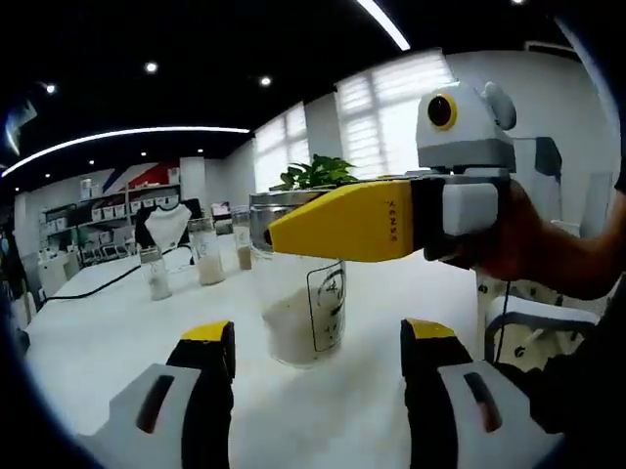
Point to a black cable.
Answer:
[101,287]

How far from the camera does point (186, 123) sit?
3160 mm

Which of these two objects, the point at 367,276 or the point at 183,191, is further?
the point at 183,191

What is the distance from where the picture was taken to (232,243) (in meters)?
0.799

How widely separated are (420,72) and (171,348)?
9.576ft

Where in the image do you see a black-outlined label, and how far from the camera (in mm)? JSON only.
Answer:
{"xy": [329, 302], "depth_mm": 85}

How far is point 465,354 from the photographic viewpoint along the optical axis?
2.41 inches

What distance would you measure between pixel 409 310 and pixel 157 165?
5.586 meters

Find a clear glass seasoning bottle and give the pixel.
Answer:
[298, 317]

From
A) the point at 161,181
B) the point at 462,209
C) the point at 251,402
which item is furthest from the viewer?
the point at 161,181

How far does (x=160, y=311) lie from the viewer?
220 mm

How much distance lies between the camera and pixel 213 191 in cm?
481.9

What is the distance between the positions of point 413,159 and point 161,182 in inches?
202.24

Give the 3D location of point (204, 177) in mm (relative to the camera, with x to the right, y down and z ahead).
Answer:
(-2955, -1424, 4593)

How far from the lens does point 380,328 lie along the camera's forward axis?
6.94 inches

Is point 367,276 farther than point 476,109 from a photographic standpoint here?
Yes

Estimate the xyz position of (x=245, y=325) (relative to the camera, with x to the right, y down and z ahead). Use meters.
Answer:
(-0.082, 0.104, 0.202)

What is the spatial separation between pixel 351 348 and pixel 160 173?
17.993ft

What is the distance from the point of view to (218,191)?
4920mm

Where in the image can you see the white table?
(88, 342)

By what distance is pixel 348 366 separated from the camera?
0.132 m

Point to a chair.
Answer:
(529, 322)
